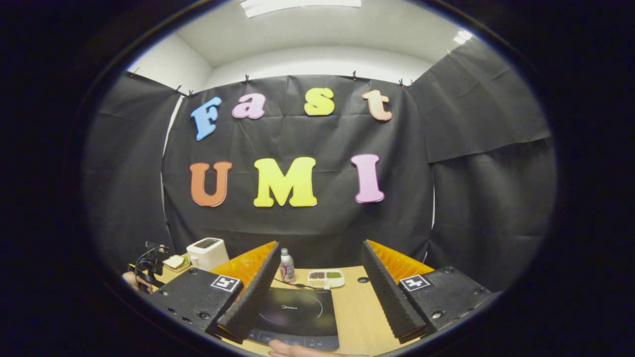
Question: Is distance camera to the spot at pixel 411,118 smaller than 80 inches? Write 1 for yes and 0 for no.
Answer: 1

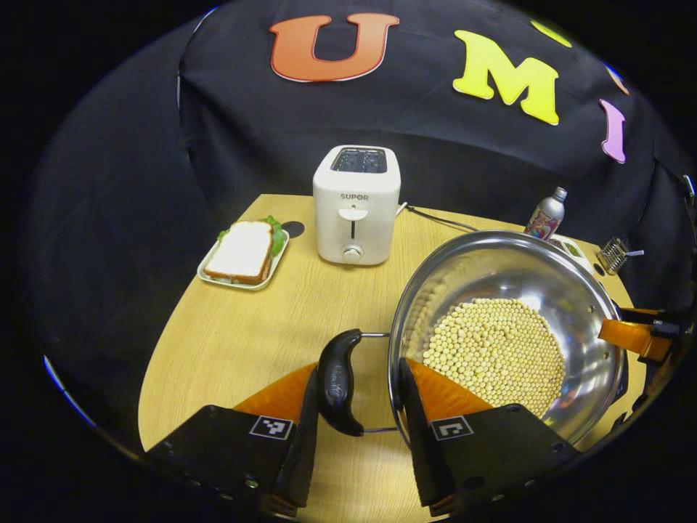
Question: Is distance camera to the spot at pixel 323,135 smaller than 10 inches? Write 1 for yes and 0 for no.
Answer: 0

